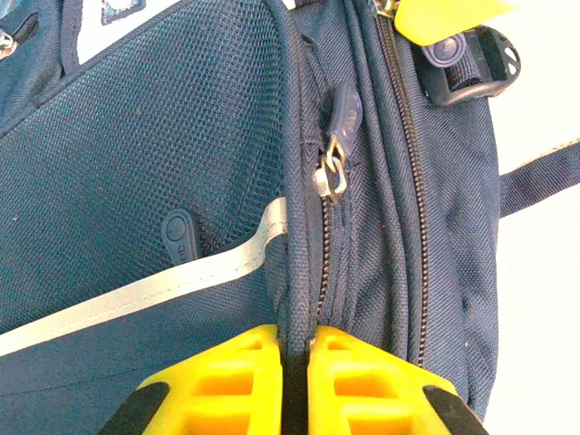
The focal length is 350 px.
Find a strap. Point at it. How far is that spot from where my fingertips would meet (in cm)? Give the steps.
Where the fingertips would meet: at (294, 346), depth ≈ 9.3 cm
Strap: at (555, 172), depth ≈ 19.6 cm
Ahead = object depth - fingertip depth = 19.6 - 9.3 = 10.3 cm
Right of the fingertips ≈ 14.7 cm
Down from the fingertips ≈ -5.9 cm
Distance = √(ahead² + right² + down²) = √(10.3² + 14.7² + (-5.9)²) = 18.9 cm
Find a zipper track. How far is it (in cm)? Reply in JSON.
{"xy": [383, 23], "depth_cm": 12.8}
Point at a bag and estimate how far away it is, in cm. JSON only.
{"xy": [196, 112], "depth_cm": 12.0}
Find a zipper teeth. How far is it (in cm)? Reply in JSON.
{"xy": [324, 199], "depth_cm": 9.5}
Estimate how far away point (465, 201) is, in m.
0.13
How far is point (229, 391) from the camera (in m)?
0.07
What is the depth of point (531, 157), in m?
0.20
